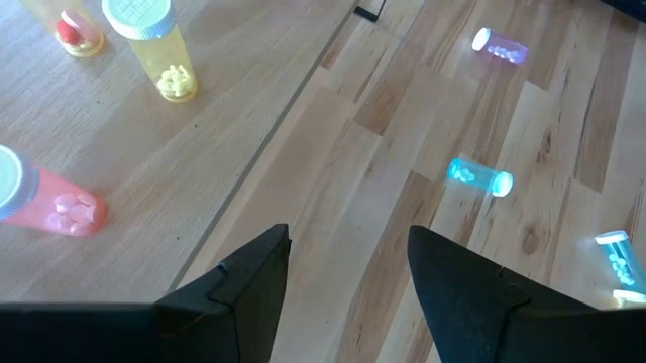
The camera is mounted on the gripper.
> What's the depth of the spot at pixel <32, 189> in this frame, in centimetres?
11.1 centimetres or so.
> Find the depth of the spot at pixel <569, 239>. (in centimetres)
I'd estimate 36.5 centimetres.
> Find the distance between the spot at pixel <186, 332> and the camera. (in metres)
0.039 metres.
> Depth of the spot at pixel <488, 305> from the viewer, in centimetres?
Depth: 6.5 centimetres.
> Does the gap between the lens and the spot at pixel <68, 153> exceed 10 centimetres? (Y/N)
Y
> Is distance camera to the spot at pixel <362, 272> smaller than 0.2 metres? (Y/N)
N
